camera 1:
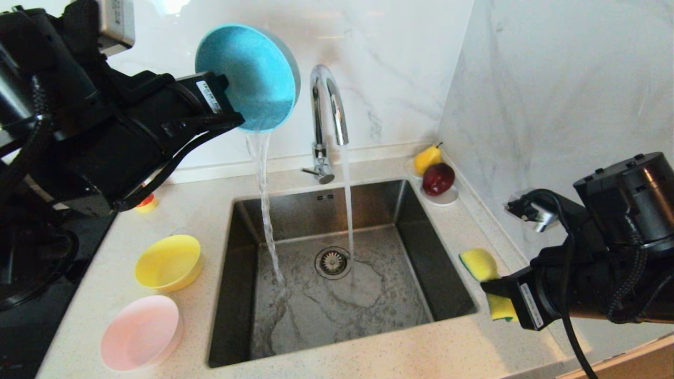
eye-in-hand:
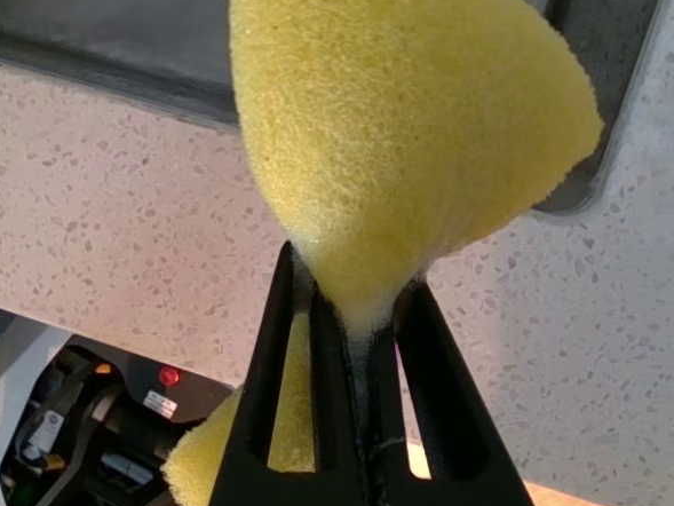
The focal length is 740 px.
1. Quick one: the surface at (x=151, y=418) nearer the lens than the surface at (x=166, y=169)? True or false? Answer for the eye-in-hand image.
false
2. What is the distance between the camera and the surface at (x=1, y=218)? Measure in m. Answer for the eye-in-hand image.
0.306 meters
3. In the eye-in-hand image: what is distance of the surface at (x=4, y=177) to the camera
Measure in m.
0.304 meters
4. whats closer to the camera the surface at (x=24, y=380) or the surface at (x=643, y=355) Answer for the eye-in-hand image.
the surface at (x=643, y=355)
